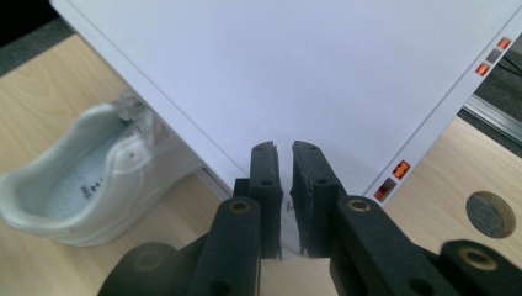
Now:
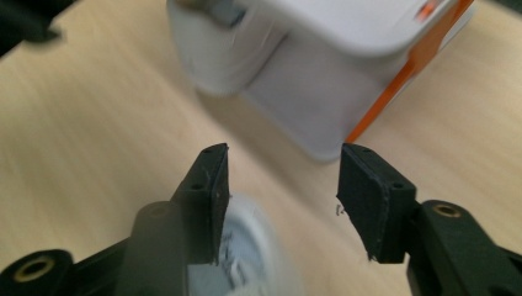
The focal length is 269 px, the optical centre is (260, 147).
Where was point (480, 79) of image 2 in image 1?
[428, 175]
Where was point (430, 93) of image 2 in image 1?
hidden
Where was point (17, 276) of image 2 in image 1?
on the gripper
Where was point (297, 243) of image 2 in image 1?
out of view
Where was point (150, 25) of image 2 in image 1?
[113, 91]
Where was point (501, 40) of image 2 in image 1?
[444, 138]
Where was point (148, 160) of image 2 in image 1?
[96, 247]
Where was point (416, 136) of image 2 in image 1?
hidden
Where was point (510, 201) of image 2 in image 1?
out of view
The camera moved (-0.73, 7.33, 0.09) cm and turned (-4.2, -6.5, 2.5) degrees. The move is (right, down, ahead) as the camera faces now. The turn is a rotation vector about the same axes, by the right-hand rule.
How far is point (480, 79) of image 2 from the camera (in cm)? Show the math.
Same point in image 1: (428, 175)
Lens distortion: small
Corrected for the turn = (428, 175) rotated by (4.2, 6.5, -2.5) degrees = (474, 148)
Parallax in y = 148 - 79 = 69 px
Pixels from centre = 148 - 147 = 1 px
Depth = (focal length × move down - pixels from centre × move ahead) / parallax = (269 × 7.33 - 1 × 0.09) / 69 = (1971.77 - 0.09) / 69 = 1971.68 / 69 = 28.6 cm
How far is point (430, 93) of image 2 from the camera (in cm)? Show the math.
Same point in image 1: hidden, so can't triangulate
Depth ≈ 28.2 cm
